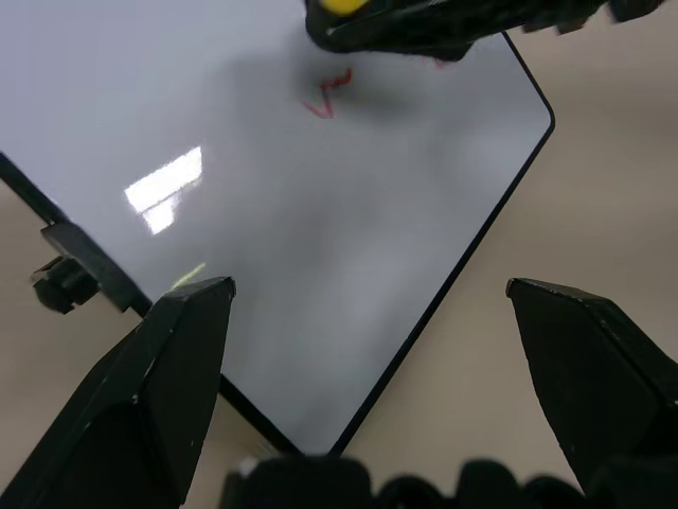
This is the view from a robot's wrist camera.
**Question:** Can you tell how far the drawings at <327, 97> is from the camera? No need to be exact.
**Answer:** 17 cm

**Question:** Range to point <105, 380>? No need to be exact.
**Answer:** 6 cm

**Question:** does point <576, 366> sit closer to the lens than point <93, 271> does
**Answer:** yes

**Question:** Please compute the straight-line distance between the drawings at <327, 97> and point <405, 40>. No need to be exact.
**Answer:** 5 cm

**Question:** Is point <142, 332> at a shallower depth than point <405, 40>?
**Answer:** yes

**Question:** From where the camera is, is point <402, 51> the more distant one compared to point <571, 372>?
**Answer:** yes

